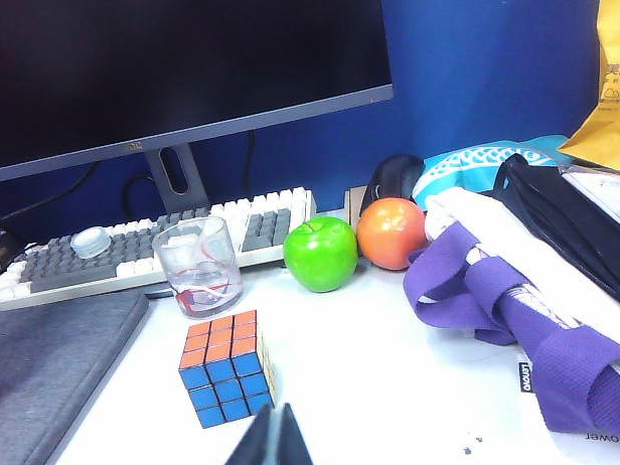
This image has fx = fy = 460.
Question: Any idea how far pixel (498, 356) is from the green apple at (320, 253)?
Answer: around 19.1 centimeters

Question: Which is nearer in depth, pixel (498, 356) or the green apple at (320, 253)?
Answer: pixel (498, 356)

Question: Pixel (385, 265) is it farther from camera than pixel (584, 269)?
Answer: yes

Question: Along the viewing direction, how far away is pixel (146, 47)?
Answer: around 50.0 centimeters

